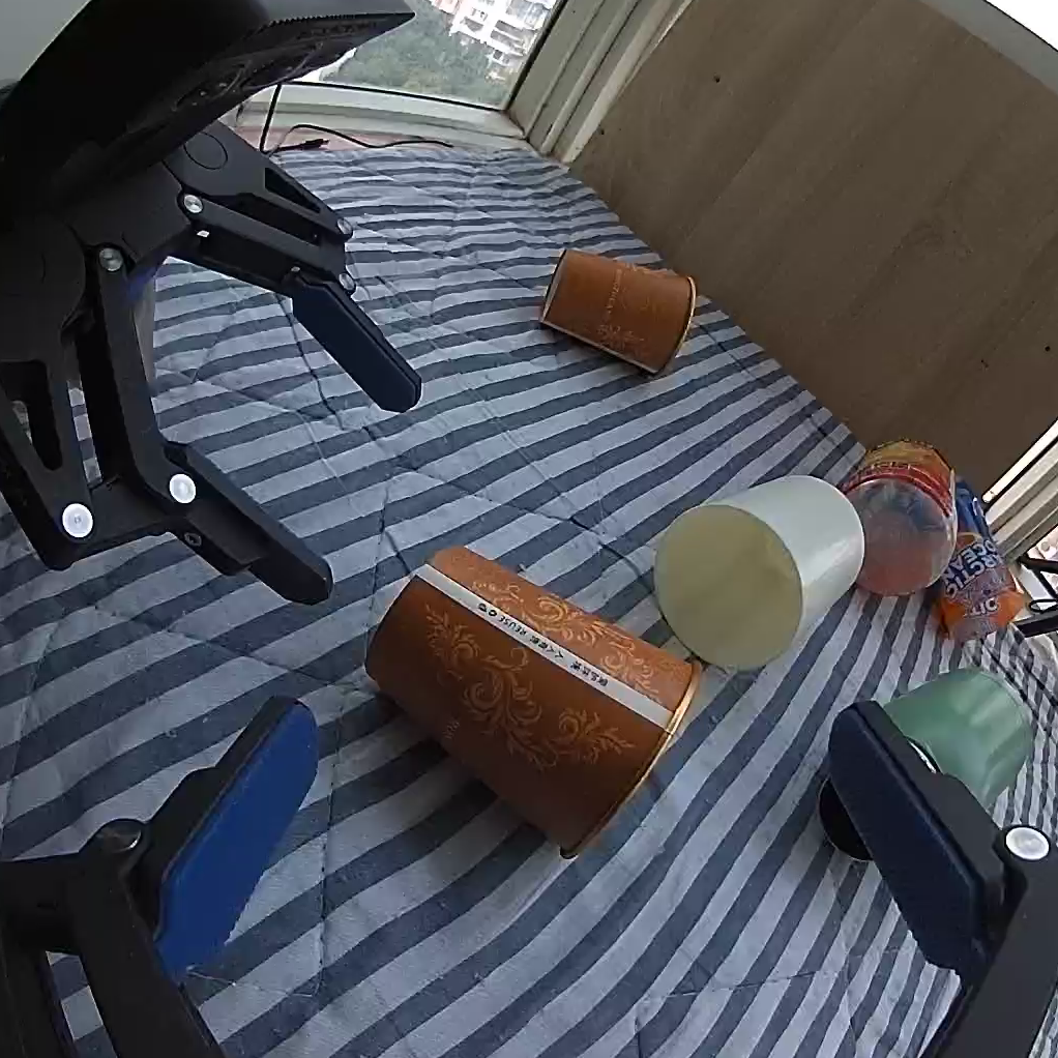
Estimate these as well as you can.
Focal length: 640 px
Vertical direction in the photo, the white cup at (748, 567) to the wooden board at (915, 226): up.
direction to move the brown cup at (553, 702) to reach the white cup at (748, 567), left or right: right
Sliding the brown cup at (553, 702) over to the wooden board at (915, 226) would move it in the image in this vertical direction: up.
With the wooden board at (915, 226) as the reference, the white cup at (748, 567) lies to the left in the picture.
